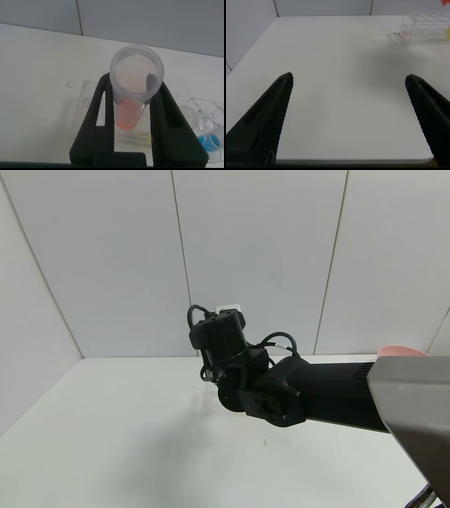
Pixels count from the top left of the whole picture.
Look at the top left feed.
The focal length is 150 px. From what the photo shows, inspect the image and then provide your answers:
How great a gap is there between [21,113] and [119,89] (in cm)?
26.5

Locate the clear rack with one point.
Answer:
(88, 100)

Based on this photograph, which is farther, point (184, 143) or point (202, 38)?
point (202, 38)

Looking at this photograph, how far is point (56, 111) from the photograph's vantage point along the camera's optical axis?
0.961ft

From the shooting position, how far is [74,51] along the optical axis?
37.5 centimetres

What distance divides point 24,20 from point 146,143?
0.412 m

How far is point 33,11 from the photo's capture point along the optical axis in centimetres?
36.9

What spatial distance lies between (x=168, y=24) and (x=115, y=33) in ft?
0.418

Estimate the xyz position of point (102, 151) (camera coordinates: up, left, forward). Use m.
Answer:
(-0.031, 0.004, 0.069)

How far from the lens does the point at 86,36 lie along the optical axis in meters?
0.402

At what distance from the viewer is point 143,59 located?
10.8 cm

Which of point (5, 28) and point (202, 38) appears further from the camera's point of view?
point (5, 28)

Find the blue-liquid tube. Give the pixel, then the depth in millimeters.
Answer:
(220, 139), 193 millimeters

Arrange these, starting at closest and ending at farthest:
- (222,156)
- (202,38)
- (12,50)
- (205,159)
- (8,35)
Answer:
1. (205,159)
2. (222,156)
3. (202,38)
4. (12,50)
5. (8,35)

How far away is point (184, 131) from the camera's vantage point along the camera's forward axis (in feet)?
0.250

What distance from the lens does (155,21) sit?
33.3cm

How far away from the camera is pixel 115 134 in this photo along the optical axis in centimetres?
26.8

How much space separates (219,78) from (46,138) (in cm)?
38.9

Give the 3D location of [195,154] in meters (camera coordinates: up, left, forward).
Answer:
(-0.031, -0.037, 0.065)
